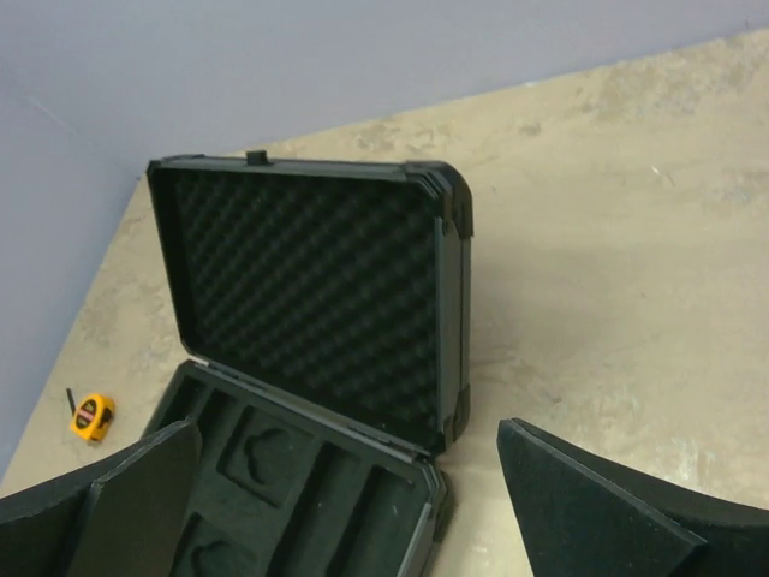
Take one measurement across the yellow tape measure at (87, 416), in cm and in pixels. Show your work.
Physical span ≈ 5.7 cm
Edge pixels: (83, 438), (92, 395)
Span in pixels = sqrt((92 - 83)^2 + (438 - 395)^2) = 44 px
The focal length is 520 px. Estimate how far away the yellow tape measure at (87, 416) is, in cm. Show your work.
Distance from the camera = focal length * physical span / span in pixels = 520 * 5.7 / 44 = 67.4 cm
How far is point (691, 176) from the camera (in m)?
0.439
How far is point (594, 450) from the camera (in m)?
0.385
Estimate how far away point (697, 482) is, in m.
0.345
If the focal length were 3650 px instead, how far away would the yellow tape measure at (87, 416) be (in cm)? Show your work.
Distance from the camera = focal length * physical span / span in pixels = 3650 * 5.7 / 44 = 472.8 cm
